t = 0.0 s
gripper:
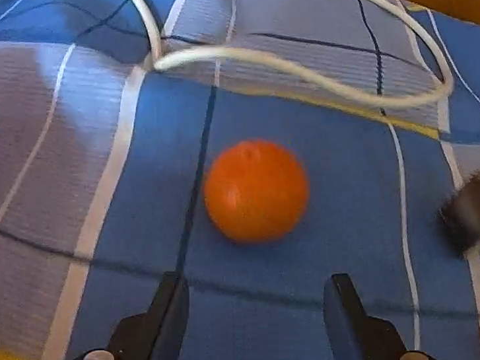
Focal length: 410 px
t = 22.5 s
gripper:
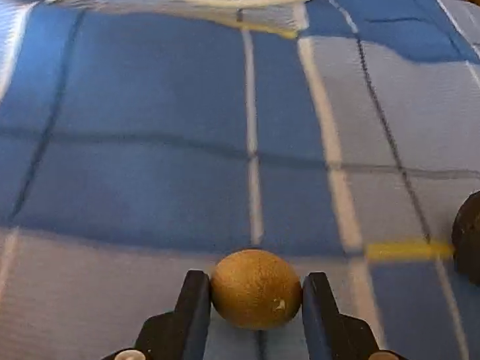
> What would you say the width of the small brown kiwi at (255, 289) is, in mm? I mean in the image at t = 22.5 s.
25
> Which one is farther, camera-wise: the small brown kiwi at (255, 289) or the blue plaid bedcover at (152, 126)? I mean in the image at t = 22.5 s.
blue plaid bedcover
